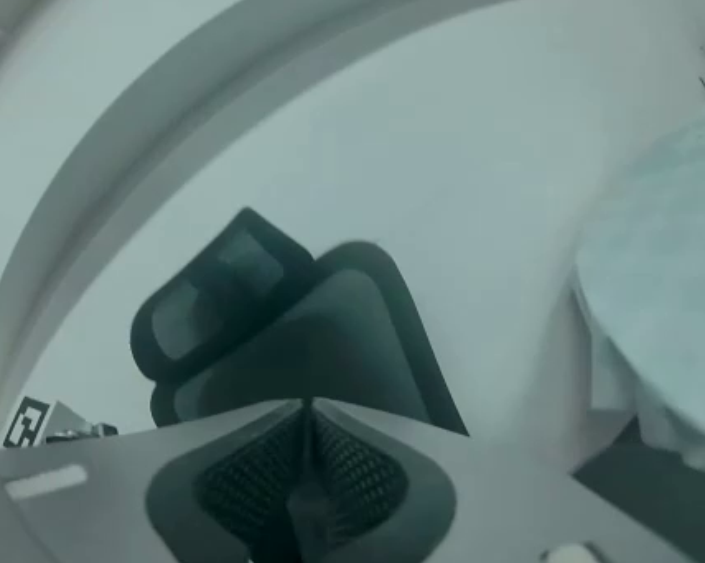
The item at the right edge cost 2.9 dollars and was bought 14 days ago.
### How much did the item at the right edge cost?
The item at the right edge cost 2.9 dollars.

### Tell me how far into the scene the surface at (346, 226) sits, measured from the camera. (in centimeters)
45.7

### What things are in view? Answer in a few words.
Gripper fingers, dark sectioned object, pale blue object, white surface, small printed tag

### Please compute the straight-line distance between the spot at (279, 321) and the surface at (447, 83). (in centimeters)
63.6

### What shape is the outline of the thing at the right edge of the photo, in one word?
Rounded

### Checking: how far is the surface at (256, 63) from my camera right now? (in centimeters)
47.1

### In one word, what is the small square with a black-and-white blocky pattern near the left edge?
Marker

